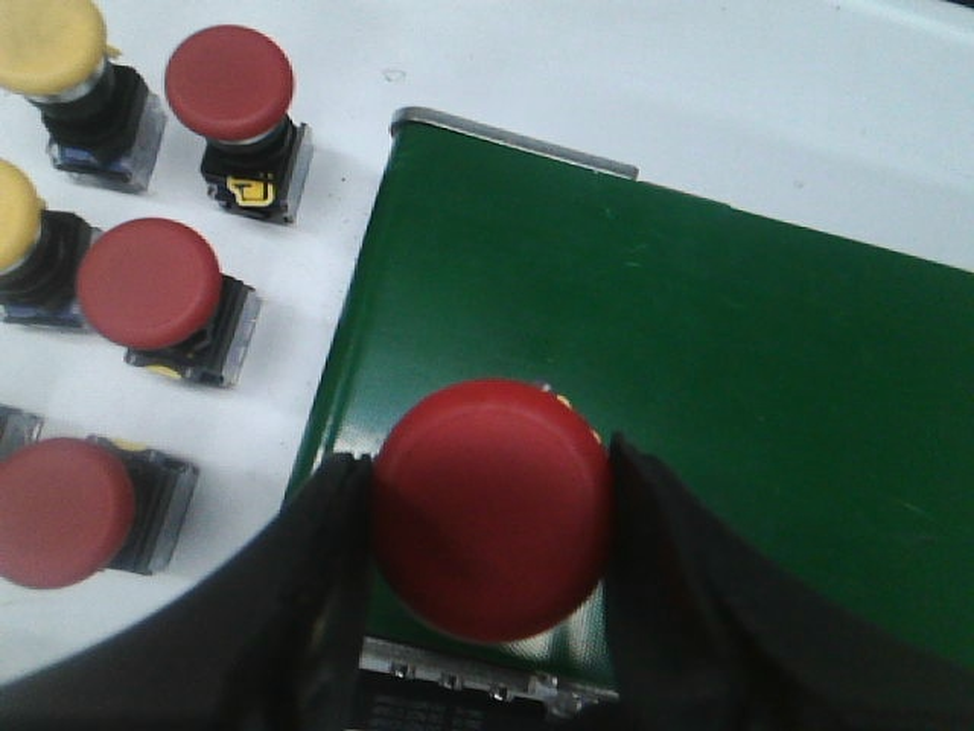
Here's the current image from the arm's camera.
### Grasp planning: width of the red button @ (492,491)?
I'd estimate 4 cm.

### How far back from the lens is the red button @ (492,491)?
Depth: 11 cm.

